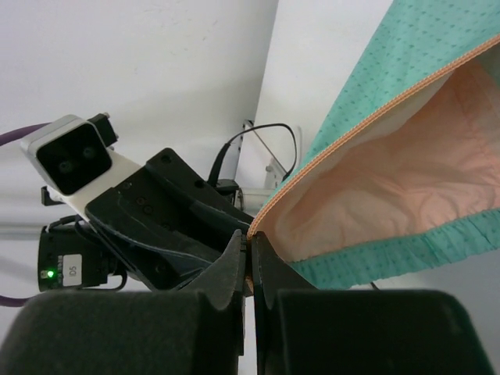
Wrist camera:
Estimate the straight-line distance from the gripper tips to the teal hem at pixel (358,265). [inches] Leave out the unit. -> 3.3
